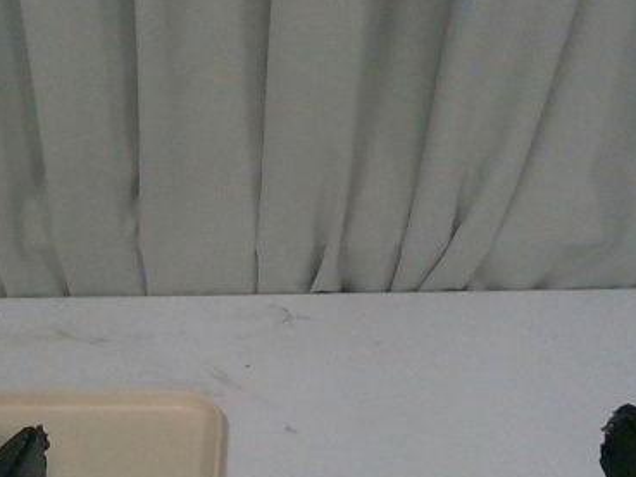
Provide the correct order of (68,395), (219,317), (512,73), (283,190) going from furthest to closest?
(219,317) > (283,190) > (512,73) > (68,395)

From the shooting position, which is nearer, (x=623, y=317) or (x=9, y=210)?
(x=9, y=210)

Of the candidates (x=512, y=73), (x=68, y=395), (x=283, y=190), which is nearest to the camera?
(x=68, y=395)

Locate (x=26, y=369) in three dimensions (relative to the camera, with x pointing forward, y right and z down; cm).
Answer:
(51.4, -22.9, 10.3)

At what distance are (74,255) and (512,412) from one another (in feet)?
1.221

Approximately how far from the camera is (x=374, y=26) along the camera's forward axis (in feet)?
1.597

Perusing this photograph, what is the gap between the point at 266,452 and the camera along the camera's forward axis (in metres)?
0.448

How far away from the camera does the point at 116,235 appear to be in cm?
56.3

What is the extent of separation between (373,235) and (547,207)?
14.1 centimetres

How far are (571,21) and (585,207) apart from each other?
162 mm

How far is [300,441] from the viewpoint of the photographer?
46.0 centimetres

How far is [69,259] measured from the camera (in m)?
0.575

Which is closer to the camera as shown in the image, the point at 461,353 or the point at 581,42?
the point at 581,42

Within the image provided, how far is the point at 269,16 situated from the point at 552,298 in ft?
1.166

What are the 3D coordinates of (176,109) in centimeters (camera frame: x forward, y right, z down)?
(50.2, -10.5, -9.5)

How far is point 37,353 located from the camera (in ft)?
1.746

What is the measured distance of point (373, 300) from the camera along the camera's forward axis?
624mm

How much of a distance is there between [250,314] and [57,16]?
0.932ft

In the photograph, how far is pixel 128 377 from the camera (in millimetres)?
511

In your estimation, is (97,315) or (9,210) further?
(97,315)

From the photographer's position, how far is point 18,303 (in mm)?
596

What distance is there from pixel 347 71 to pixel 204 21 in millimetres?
105

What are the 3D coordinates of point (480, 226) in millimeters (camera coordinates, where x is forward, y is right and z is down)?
(580, 130, -9)
